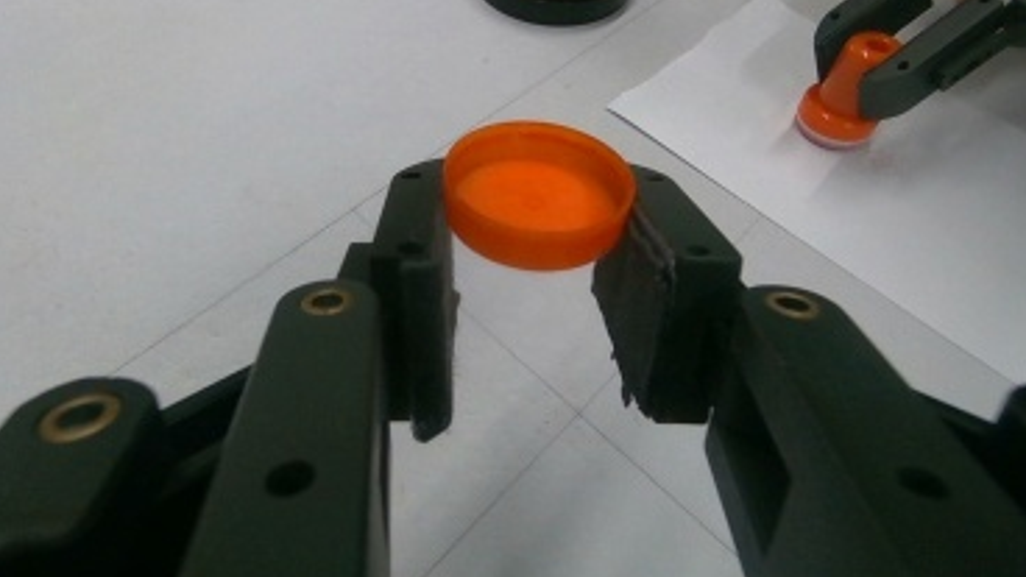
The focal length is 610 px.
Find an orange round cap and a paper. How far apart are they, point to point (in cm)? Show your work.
Orange round cap: at (832, 124), depth ≈ 20.5 cm
Paper: at (938, 207), depth ≈ 20.0 cm
Difference in the image plane ≈ 4.3 cm
Depth difference = 20.5 - 20.0 = 0.5 cm
Distance = sqrt(difference in the image plane^2 + depth difference^2) = sqrt(4.3^2 + 0.5^2) = 4.3 cm
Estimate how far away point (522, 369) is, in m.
0.163
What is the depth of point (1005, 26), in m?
0.178
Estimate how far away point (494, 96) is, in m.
0.221
